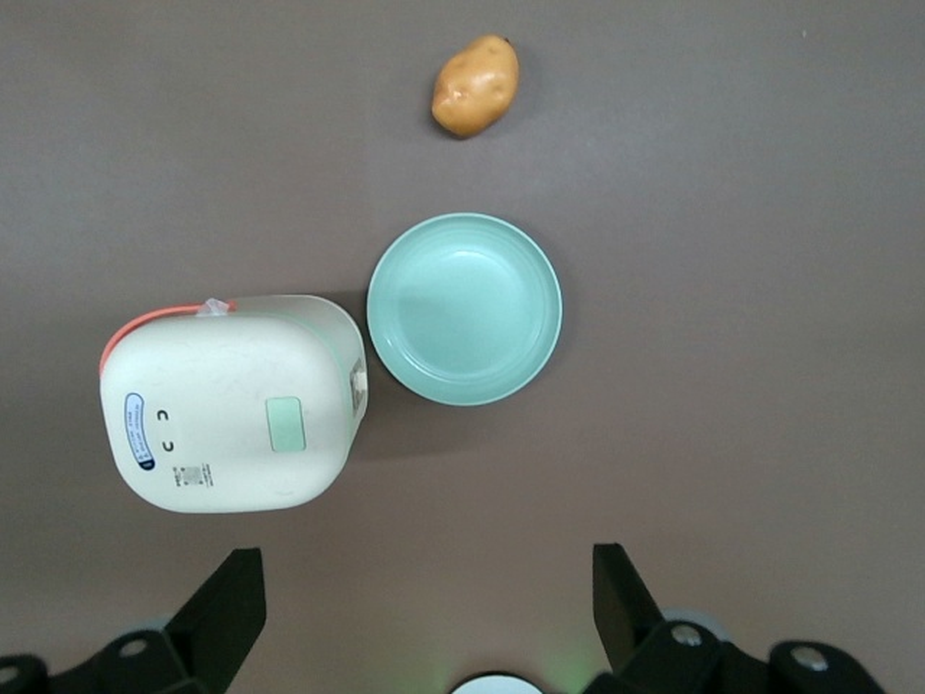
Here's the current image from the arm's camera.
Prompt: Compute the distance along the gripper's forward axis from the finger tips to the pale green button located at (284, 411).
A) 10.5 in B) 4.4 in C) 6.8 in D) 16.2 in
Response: A

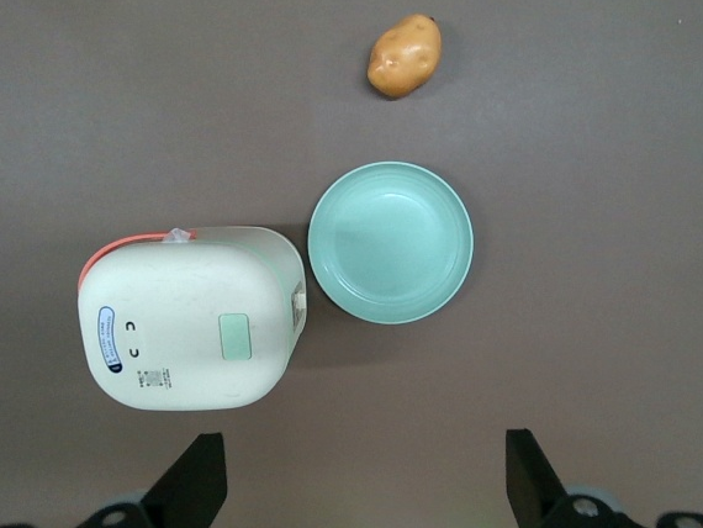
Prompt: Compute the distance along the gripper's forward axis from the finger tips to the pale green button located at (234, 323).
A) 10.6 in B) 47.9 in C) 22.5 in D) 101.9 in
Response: A

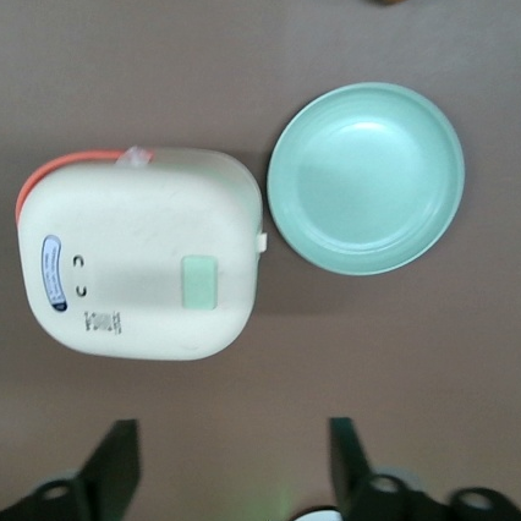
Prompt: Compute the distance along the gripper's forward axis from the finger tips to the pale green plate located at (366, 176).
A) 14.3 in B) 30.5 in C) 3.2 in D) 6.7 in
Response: A

